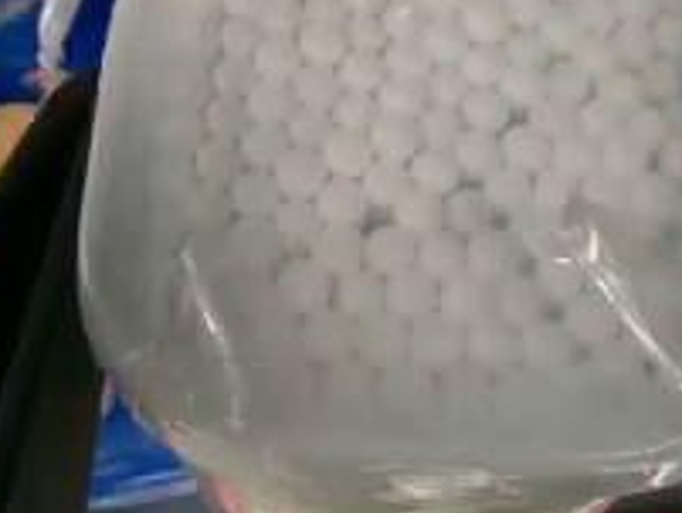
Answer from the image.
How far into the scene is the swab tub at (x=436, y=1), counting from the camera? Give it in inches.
~4.3 inches.

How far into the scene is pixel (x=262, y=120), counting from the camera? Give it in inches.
~4.1 inches.

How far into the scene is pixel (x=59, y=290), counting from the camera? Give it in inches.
~3.8 inches.

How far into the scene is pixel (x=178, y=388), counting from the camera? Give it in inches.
~3.8 inches.

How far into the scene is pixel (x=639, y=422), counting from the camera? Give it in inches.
~3.7 inches.

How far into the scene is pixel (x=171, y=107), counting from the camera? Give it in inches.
~4.1 inches.

